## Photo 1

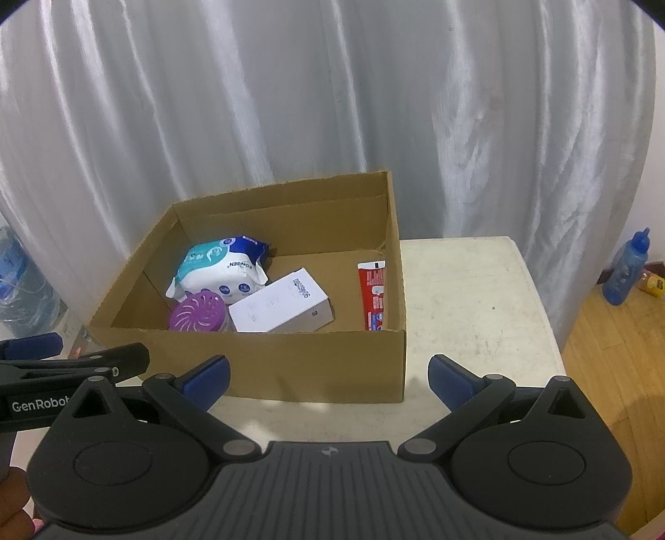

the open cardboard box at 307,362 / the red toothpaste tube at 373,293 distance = 5.2 inches
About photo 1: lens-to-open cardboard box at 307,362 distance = 8.3 inches
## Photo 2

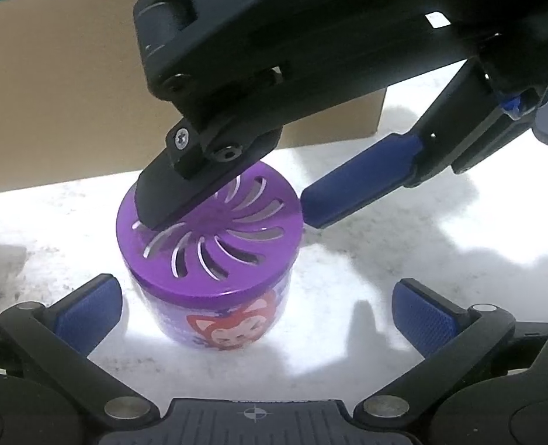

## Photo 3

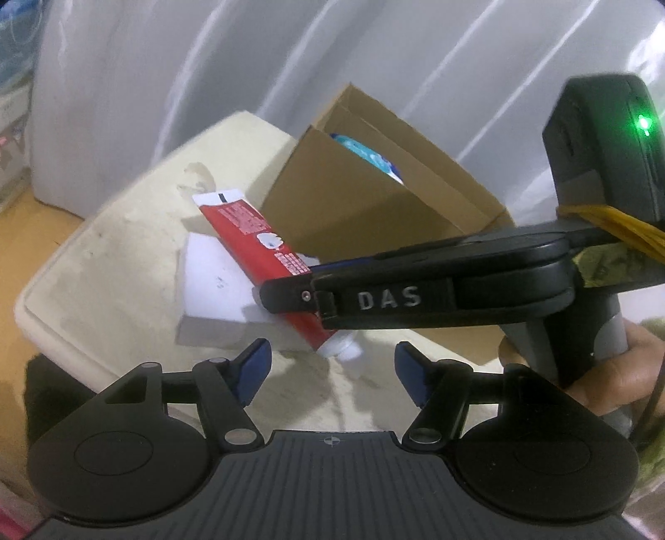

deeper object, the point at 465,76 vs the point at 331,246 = the point at 465,76
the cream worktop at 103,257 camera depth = 7.3 inches
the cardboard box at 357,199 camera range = 8.2 inches
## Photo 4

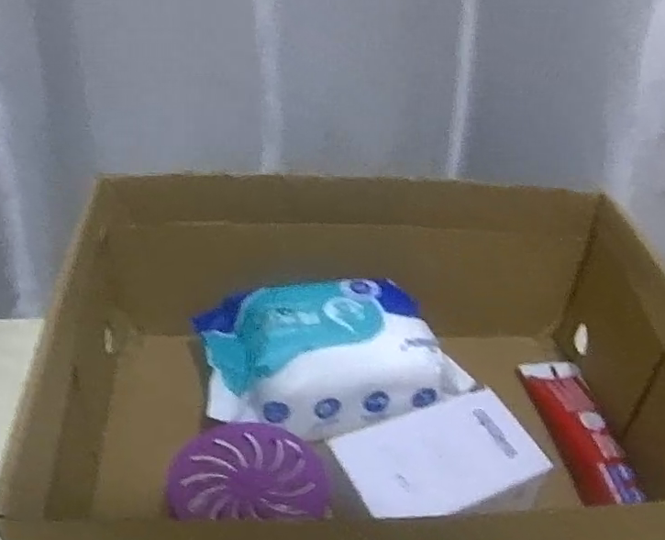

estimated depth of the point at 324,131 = 18.7 inches
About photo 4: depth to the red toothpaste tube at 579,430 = 13.8 inches
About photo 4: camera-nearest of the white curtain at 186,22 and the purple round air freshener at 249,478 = the purple round air freshener
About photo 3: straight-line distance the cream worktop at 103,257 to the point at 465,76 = 21.1 inches
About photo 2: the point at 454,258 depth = 9.5 inches
